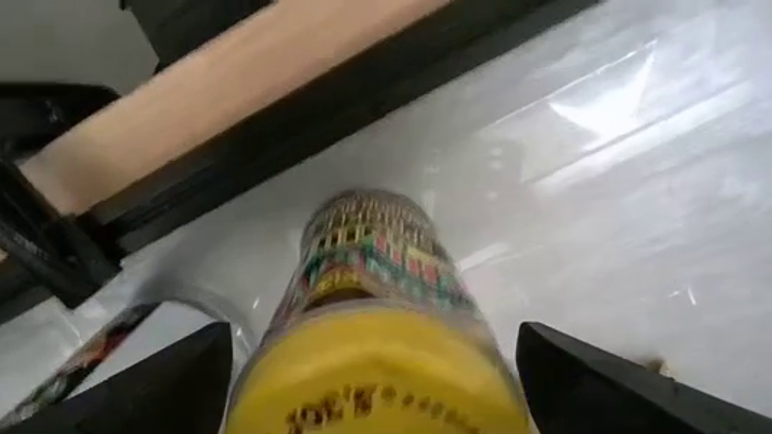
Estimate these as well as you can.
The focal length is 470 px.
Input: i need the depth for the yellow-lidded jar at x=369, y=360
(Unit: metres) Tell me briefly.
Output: The yellow-lidded jar at x=369, y=360 sits about 0.063m away.
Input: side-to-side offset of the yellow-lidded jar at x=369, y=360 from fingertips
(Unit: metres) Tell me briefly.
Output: Roughly 0.006m left.
